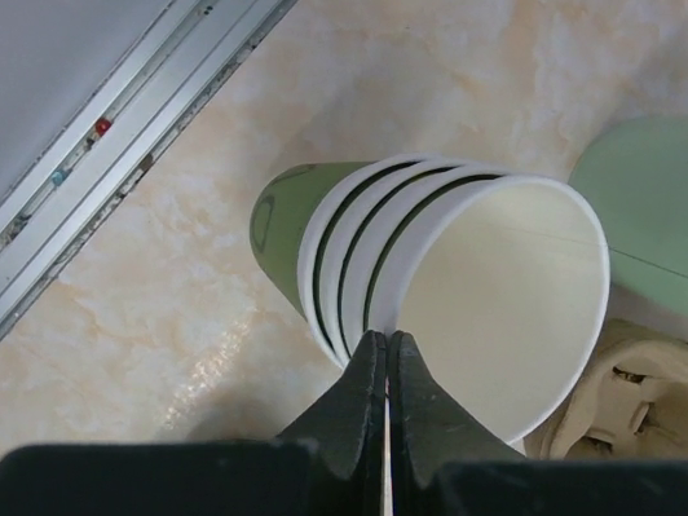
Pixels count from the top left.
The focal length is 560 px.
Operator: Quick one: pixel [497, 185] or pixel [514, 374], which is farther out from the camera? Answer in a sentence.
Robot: It's pixel [514, 374].
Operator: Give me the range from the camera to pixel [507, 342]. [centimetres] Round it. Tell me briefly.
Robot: Approximately 19 cm.
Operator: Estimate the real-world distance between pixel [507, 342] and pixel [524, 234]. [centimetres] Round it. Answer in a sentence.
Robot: That's roughly 4 cm.
